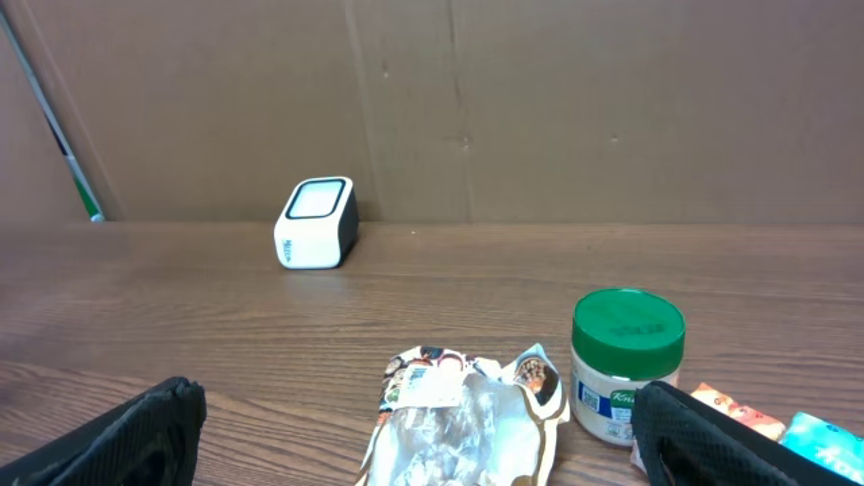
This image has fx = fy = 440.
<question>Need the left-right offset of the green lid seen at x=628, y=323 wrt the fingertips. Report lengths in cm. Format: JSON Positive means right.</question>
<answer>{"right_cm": 12.3}</answer>
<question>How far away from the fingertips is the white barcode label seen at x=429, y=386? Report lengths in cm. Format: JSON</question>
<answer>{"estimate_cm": 22.4}</answer>
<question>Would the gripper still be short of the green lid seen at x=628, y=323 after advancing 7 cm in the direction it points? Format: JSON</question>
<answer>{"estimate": true}</answer>
